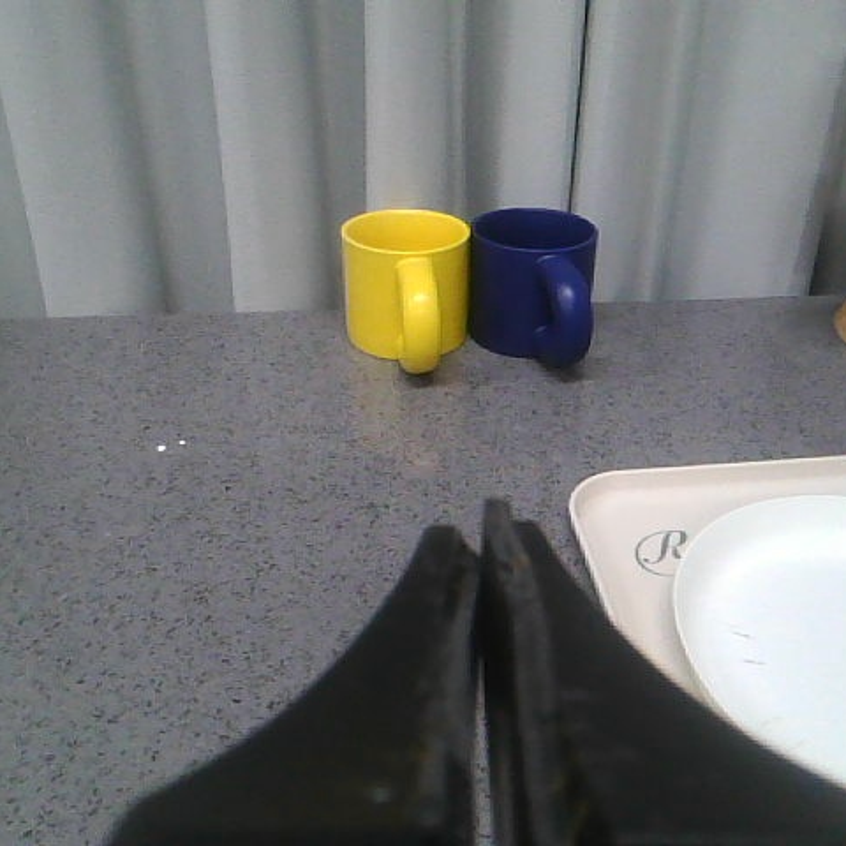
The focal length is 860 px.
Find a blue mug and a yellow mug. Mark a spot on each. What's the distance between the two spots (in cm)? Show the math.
Blue mug: at (533, 254), depth ≈ 56.6 cm
Yellow mug: at (402, 254), depth ≈ 56.0 cm
Difference in the image plane ≈ 8.5 cm
Depth difference = 56.6 - 56.0 = 0.6 cm
Distance = sqrt(difference in the image plane^2 + depth difference^2) = sqrt(8.5^2 + 0.6^2) = 8.5 cm
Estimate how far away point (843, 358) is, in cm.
61.1
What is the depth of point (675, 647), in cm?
37.4
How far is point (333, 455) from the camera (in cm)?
49.7
